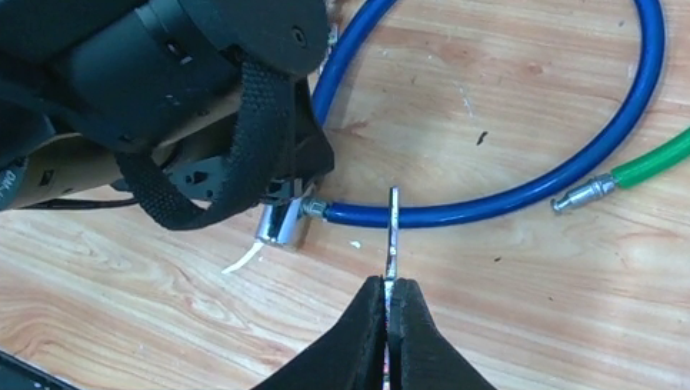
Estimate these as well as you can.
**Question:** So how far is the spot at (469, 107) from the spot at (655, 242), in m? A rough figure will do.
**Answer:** Just about 0.12 metres.

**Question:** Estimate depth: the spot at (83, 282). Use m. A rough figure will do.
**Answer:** Close to 0.42 metres.

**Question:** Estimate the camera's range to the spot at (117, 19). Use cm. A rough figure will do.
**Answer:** Roughly 14 centimetres from the viewpoint.

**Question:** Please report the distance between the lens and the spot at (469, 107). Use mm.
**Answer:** Maybe 347 millimetres.

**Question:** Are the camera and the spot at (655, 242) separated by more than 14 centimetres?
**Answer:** Yes

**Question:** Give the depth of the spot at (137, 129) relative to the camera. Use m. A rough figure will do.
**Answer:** Maybe 0.17 metres.

